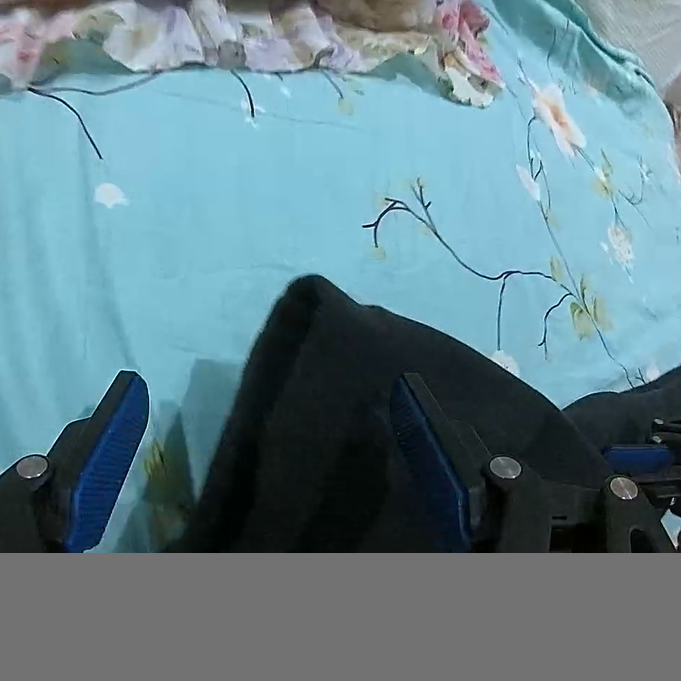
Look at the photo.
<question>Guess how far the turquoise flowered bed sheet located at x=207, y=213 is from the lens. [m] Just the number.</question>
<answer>0.170</answer>
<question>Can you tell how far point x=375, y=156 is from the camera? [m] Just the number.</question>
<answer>0.235</answer>
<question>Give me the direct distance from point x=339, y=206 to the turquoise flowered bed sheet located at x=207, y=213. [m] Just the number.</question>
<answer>0.066</answer>
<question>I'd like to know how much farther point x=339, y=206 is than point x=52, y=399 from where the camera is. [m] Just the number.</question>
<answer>0.093</answer>
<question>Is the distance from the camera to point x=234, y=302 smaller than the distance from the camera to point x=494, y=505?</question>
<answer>No.</answer>
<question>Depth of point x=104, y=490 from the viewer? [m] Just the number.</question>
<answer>0.072</answer>
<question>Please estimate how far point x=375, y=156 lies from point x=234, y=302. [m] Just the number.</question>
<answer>0.119</answer>
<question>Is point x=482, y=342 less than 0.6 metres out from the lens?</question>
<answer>Yes.</answer>
